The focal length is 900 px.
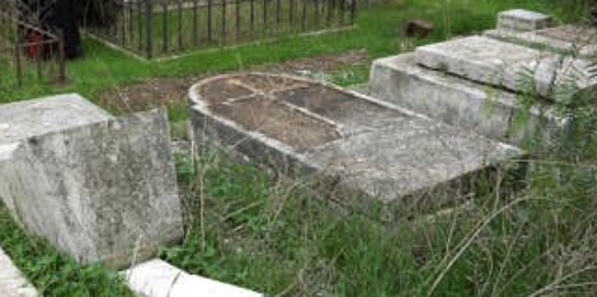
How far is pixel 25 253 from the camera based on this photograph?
11.5ft

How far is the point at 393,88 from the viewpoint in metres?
5.69

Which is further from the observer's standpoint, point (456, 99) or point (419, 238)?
point (456, 99)

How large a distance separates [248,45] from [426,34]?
1.73 m

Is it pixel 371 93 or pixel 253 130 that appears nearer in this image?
pixel 253 130

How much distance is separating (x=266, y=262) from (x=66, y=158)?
846 mm

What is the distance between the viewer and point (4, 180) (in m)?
3.73

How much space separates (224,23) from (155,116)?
4336 mm

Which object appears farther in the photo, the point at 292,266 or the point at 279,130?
the point at 279,130

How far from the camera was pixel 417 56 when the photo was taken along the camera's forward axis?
563cm

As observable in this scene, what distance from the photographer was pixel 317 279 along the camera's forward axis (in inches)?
129

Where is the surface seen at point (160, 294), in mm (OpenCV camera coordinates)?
(-473, 503, 3067)

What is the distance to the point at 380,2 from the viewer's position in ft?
32.7

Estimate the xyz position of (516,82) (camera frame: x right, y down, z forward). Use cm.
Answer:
(115, -35, 495)

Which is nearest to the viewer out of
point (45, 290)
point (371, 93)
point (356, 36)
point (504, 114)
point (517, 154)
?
point (45, 290)

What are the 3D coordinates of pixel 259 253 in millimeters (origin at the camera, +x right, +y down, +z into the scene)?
(-151, 401, 3443)

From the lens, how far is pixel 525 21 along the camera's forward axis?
6794 millimetres

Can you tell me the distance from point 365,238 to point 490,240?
45cm

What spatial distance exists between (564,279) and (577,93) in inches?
23.9

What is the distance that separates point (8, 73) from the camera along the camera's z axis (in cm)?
649

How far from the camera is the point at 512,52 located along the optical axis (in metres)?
5.46

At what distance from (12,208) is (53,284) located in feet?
1.92

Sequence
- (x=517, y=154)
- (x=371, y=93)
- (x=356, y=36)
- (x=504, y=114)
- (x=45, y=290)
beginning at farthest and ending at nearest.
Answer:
(x=356, y=36) → (x=371, y=93) → (x=504, y=114) → (x=517, y=154) → (x=45, y=290)
